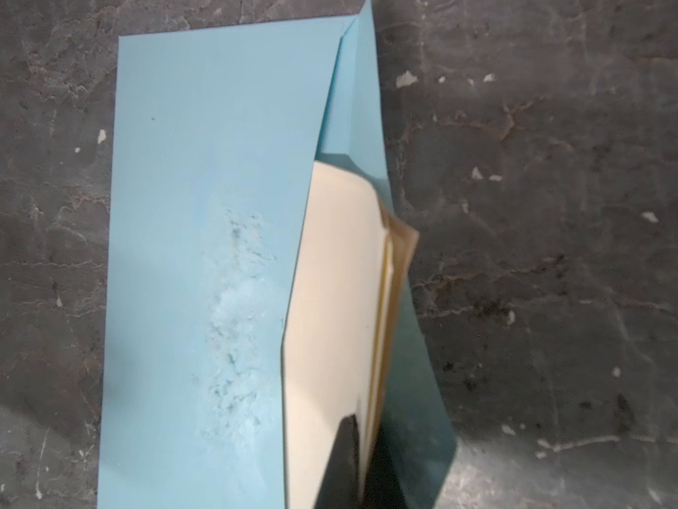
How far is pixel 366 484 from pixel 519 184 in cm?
8.5

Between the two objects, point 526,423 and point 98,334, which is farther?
point 98,334

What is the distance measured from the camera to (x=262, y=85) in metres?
0.127

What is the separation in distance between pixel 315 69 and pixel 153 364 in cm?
13.2

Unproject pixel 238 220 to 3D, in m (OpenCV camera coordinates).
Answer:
(-0.039, -0.013, 0.135)

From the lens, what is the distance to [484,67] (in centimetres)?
10.0

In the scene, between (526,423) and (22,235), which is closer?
(526,423)

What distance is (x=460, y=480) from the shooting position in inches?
4.38

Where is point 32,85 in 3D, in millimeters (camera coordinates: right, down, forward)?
(-149, -78, 174)

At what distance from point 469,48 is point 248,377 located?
13.4 cm

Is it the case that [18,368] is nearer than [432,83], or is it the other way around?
[432,83]

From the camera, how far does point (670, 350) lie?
88 millimetres

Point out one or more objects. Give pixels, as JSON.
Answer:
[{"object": "cream letter", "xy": [334, 304]}]

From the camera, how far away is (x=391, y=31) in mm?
109

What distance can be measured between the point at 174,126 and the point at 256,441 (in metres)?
0.122

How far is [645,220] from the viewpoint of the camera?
0.289 ft

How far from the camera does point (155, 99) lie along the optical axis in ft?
0.479

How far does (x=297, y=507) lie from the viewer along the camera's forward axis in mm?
130
